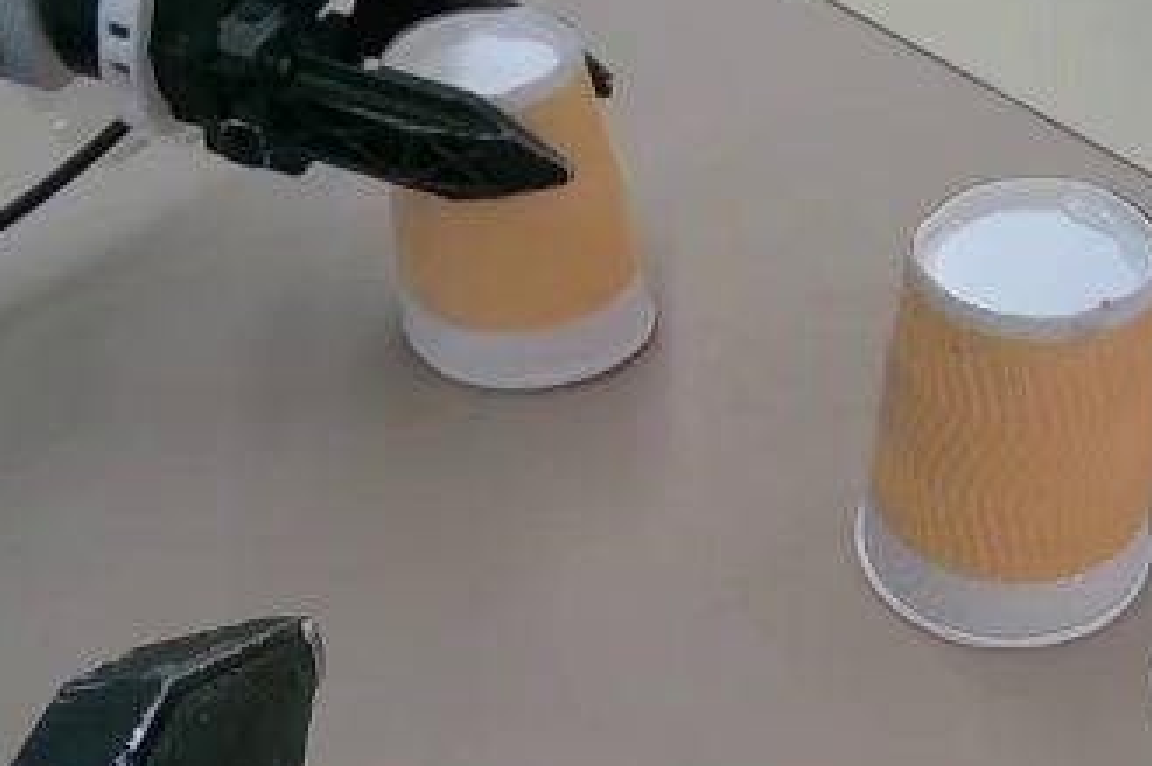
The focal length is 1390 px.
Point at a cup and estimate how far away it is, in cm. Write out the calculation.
Pixel: (1010, 487)
Edge pixels: (995, 646), (1030, 179)
Size in the image = √((1030 - 995)² + (646 - 179)²) = 468 px
Real size ≈ 10.1 cm
Depth = focal length × real size / size in the image = 1390 × 10.1 / 468 = 30.0 cm
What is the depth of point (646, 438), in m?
0.37
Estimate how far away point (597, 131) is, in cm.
37.4
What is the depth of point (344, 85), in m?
0.34
